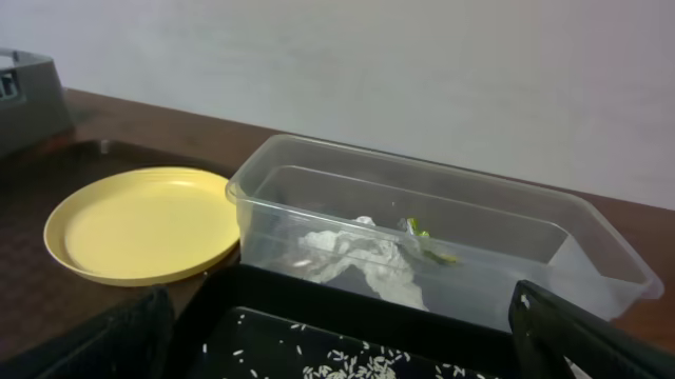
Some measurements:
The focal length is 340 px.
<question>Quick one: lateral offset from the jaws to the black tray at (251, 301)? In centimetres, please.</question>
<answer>left 6.9</answer>
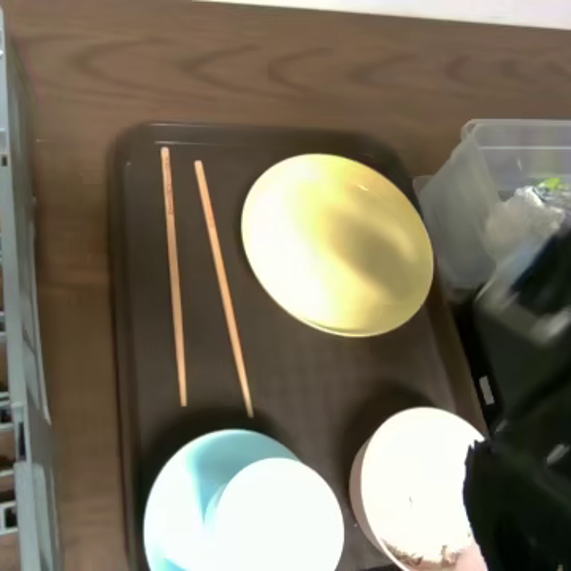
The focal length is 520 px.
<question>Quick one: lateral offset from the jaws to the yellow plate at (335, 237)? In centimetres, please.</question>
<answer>right 10.8</answer>
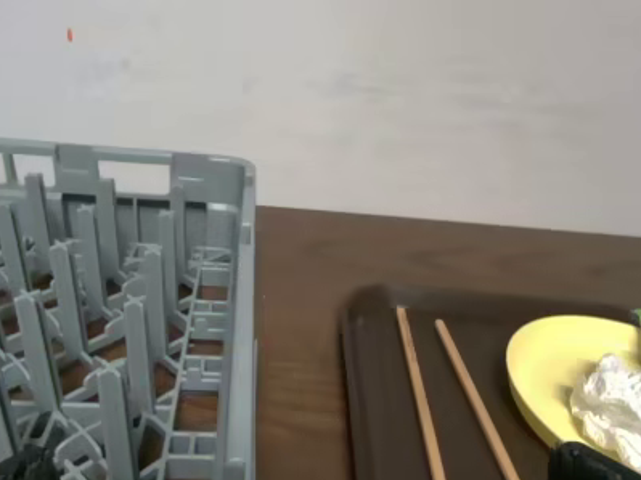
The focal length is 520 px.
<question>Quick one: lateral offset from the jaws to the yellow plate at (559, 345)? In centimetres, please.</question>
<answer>right 20.6</answer>
